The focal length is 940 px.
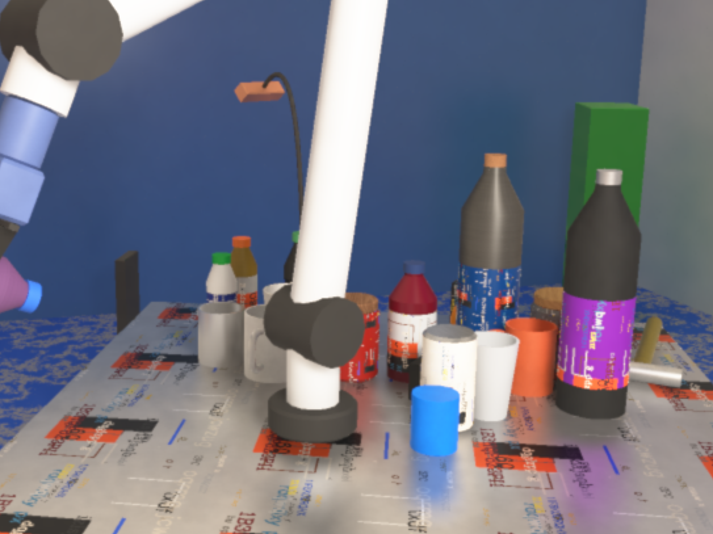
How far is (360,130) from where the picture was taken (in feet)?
3.550

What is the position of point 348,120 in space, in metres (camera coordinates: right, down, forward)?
(-0.009, -0.168, 1.073)

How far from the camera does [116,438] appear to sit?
43.45 inches

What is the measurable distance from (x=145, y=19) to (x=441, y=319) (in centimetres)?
89.6

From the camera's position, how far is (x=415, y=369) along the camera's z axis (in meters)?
1.248

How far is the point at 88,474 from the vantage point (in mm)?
1010

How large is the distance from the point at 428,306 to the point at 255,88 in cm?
51.8

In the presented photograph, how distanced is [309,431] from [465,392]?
19.5 centimetres

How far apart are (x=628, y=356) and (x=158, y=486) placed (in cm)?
61.1

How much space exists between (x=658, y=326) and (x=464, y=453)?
58.9cm

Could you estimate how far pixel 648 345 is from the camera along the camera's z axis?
144.2cm

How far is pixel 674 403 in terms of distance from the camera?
1285 mm

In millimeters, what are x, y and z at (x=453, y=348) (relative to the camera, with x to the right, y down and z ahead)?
(114, 97, 1127)

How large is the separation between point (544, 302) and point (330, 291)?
1.215 feet

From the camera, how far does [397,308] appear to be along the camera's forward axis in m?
1.308

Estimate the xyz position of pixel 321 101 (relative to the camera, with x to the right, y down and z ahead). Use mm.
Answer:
(-41, -192, 1084)

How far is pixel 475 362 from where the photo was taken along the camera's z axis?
115.9cm

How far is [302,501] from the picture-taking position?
3.188ft
